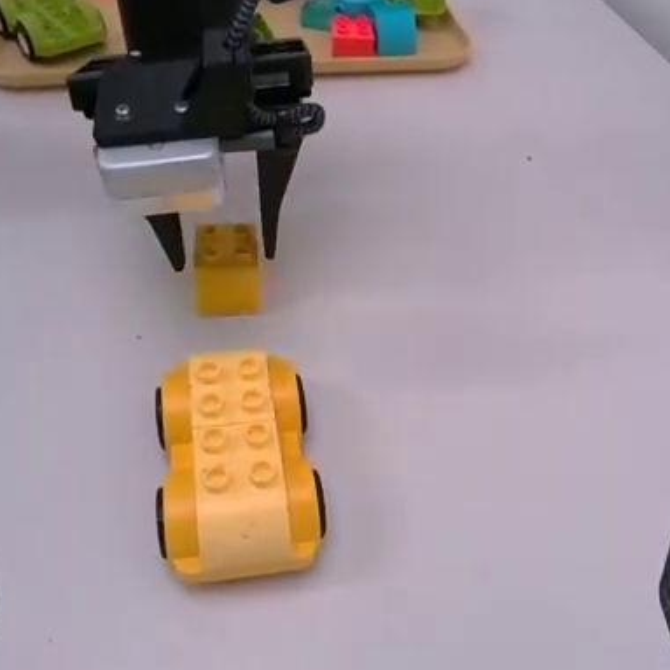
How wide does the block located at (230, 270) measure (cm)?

3.2 centimeters

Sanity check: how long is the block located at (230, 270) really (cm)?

4.9 centimeters

